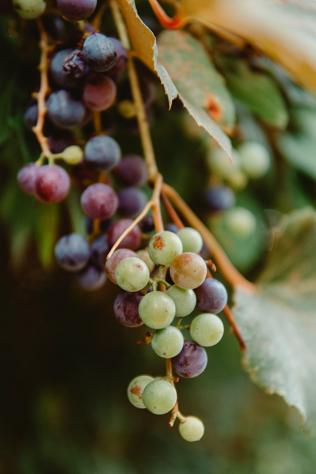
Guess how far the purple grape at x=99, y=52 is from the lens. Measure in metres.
Around 0.188 metres.
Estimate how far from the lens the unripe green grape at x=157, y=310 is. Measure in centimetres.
Roughly 16.7 centimetres.
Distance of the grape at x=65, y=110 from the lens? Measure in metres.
Estimated at 0.205 metres.
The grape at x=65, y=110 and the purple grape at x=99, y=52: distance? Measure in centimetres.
2.9 centimetres
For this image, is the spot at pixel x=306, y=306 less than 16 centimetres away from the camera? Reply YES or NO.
NO
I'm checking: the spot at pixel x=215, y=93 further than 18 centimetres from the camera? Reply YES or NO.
YES
